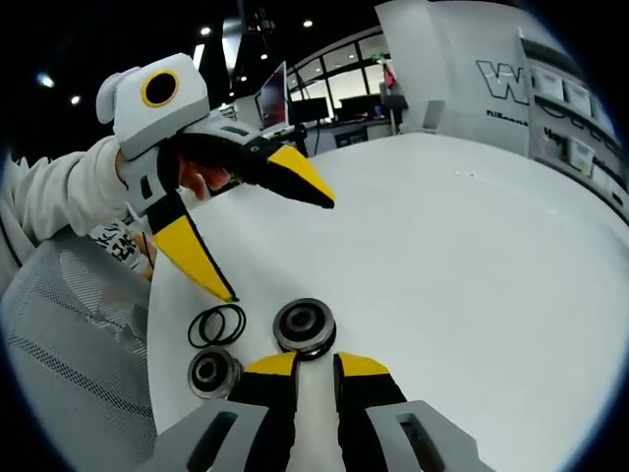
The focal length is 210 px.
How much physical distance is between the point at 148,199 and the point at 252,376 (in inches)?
4.37

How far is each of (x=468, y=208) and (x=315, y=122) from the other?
8.307 feet

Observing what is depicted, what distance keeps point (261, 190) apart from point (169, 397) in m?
0.423

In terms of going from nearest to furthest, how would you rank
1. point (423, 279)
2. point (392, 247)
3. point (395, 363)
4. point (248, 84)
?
point (395, 363)
point (423, 279)
point (392, 247)
point (248, 84)

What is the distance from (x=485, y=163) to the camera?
0.358 m

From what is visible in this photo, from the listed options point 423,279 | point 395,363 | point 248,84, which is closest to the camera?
point 395,363

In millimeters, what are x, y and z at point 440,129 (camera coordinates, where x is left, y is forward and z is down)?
(-1232, 1574, -1190)

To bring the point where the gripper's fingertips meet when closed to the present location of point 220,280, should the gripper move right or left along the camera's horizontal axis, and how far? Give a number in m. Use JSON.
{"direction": "left", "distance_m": 0.051}

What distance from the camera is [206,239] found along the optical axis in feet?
1.021

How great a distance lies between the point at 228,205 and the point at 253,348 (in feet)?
1.181

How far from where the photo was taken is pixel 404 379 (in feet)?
0.336

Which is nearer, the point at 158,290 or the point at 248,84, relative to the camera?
the point at 158,290

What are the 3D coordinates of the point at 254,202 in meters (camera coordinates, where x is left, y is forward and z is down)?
(0.127, 0.394, -0.091)

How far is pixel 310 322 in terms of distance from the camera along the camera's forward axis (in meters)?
0.131

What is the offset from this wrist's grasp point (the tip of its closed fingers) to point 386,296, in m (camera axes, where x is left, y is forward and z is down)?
(-0.051, 0.033, -0.023)

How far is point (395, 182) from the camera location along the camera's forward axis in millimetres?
332

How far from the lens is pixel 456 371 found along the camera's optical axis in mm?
94

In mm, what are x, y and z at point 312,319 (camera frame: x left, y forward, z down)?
(4, 133, 47)

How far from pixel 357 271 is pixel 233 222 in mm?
245

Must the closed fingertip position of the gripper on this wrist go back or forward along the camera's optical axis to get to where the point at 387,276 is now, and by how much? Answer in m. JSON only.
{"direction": "forward", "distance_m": 0.048}

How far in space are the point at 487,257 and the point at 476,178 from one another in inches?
9.46

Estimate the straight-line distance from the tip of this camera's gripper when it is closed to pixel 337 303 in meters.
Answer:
0.044

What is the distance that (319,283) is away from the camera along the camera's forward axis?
0.185m

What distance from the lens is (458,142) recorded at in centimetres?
56.3

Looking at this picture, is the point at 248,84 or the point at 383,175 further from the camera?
the point at 248,84

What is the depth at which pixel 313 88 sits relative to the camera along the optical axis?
3299 mm

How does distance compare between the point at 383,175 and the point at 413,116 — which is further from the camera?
the point at 413,116
